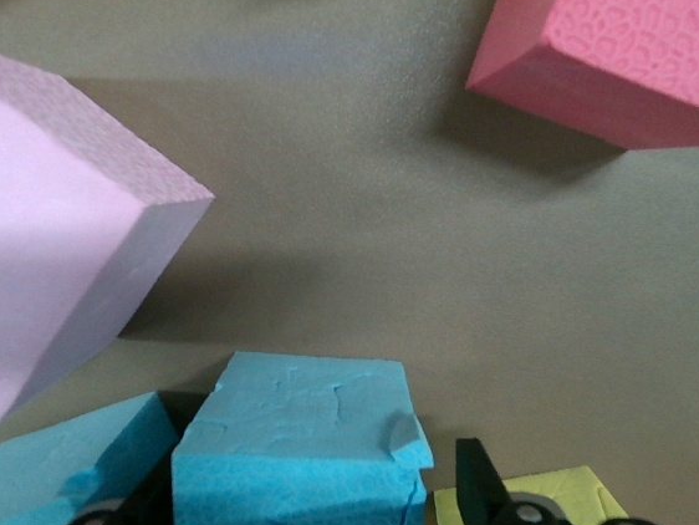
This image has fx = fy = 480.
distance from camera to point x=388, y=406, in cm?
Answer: Maybe 13.6 cm.
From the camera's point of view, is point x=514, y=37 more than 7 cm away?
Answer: Yep.
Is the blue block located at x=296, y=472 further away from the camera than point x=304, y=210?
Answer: Nope.
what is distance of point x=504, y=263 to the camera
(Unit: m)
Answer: Its depth is about 0.163 m.
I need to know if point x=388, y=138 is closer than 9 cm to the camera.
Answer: Nope.
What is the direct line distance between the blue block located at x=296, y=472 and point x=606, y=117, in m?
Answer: I get 0.120 m.
